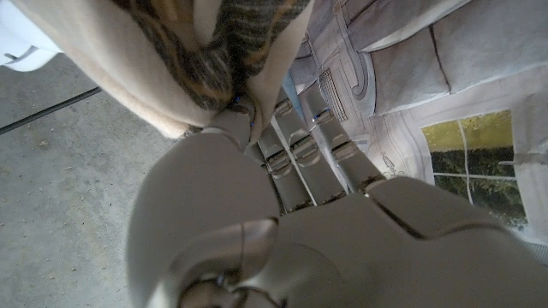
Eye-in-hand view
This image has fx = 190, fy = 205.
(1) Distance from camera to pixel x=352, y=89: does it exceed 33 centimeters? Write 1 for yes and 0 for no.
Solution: 1
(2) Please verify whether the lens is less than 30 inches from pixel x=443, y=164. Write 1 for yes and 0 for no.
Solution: 1
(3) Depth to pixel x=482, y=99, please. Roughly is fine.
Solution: Approximately 39 centimeters.
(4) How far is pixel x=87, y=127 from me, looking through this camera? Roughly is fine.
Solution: Approximately 60 centimeters.
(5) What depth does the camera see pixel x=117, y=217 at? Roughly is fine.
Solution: Approximately 64 centimeters.
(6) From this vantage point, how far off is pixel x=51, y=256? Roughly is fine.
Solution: Approximately 57 centimeters.
